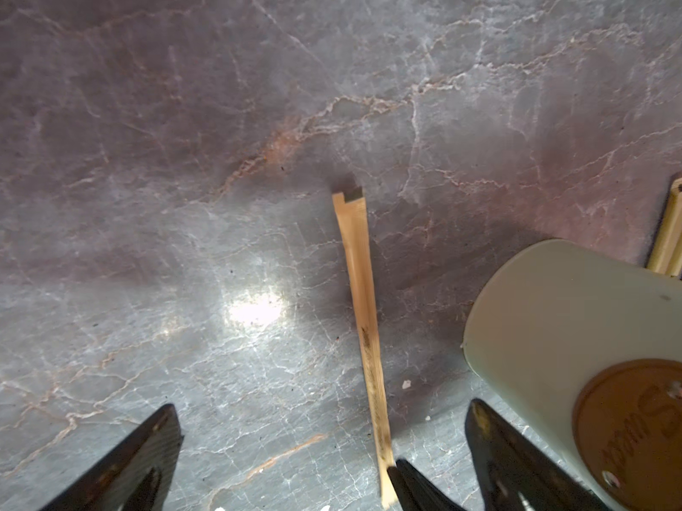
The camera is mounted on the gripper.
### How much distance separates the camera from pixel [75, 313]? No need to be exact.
11 cm

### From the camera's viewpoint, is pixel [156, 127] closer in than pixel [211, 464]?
yep

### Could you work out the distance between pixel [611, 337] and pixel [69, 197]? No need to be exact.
22 cm

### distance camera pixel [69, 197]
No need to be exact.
10 cm

